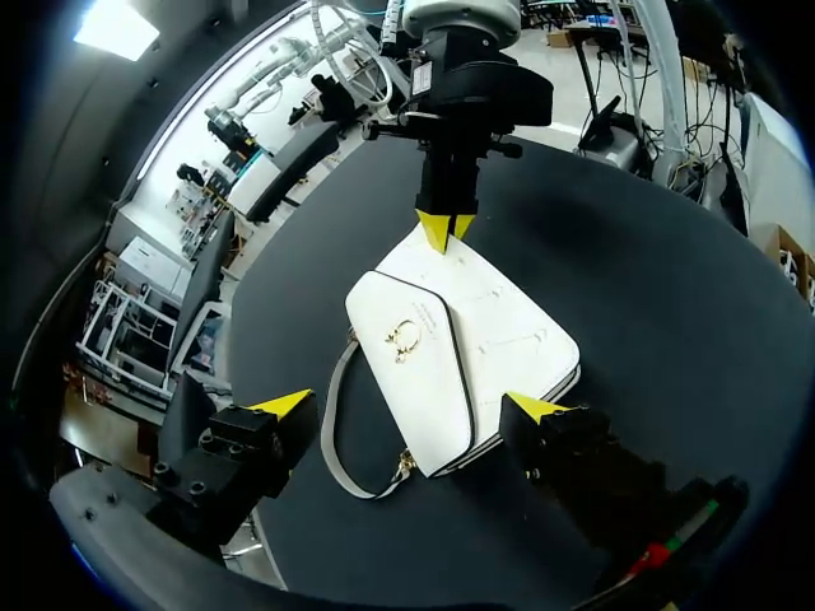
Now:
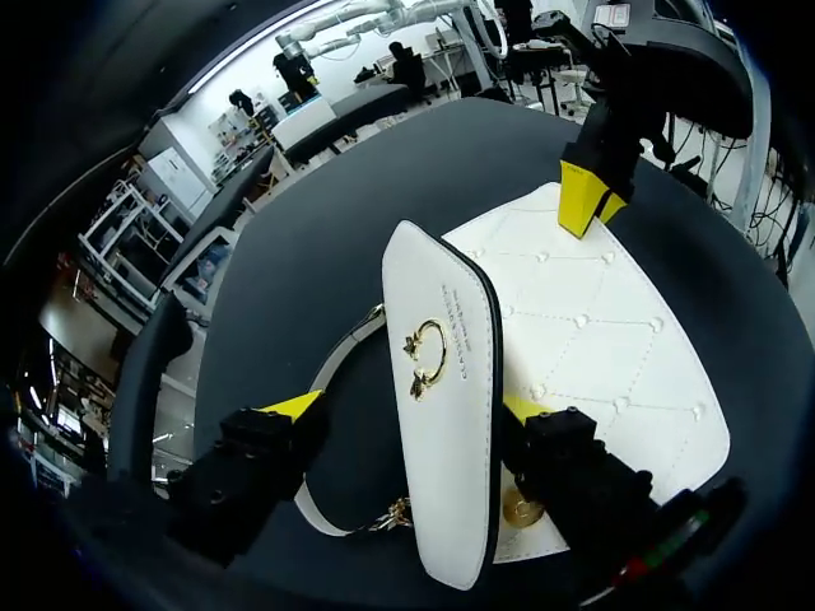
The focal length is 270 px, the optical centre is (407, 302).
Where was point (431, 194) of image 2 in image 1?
[372, 234]
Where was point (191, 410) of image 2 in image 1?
hidden
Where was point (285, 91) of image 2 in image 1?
[227, 152]
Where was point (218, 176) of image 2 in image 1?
[189, 251]
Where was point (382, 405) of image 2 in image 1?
[374, 398]
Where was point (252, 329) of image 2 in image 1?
[271, 378]
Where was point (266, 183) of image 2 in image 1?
[236, 247]
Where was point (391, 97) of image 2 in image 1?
[325, 137]
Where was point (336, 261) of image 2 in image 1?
[318, 309]
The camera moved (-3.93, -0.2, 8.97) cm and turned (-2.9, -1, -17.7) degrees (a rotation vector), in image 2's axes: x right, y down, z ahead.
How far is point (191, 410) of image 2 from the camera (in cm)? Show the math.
Match in image 1: hidden, so can't triangulate
Depth by eye ≈ 125.8 cm
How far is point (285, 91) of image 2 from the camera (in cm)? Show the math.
Match in image 1: (227, 152)
Lens distortion: too large to triangulate
Depth by eye ≈ 319.7 cm
